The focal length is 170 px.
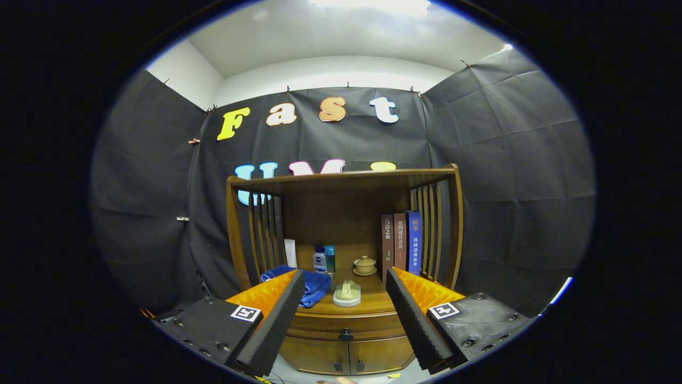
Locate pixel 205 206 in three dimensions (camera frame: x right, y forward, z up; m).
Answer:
(-0.992, 0.947, -0.061)

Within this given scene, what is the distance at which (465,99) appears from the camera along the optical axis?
0.81m

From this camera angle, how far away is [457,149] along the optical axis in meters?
0.93

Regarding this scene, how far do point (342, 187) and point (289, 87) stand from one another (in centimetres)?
149.3

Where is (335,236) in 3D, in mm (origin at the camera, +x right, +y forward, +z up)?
(-41, 689, -170)

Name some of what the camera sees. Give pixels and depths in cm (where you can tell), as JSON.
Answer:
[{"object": "blue folded cloth", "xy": [315, 285], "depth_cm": 42.9}, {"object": "tabletop", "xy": [373, 303], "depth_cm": 38.3}, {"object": "brown wooden cabinet", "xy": [346, 352]}, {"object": "saucer", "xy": [365, 273], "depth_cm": 57.7}, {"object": "white-and-blue bottle", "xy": [319, 259], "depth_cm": 62.5}]

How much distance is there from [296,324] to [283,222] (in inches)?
18.54

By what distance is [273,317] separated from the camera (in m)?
0.06

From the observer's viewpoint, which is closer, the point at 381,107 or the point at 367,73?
the point at 381,107

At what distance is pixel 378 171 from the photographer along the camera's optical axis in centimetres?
36.1

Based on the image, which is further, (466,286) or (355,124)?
(355,124)

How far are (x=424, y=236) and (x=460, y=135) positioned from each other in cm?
89.5

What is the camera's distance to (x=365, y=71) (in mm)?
1354

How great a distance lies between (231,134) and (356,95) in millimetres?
1078

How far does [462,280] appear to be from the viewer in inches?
31.20

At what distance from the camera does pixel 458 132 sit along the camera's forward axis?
0.92 meters

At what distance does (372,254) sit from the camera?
2.213 ft

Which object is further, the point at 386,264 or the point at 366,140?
the point at 366,140
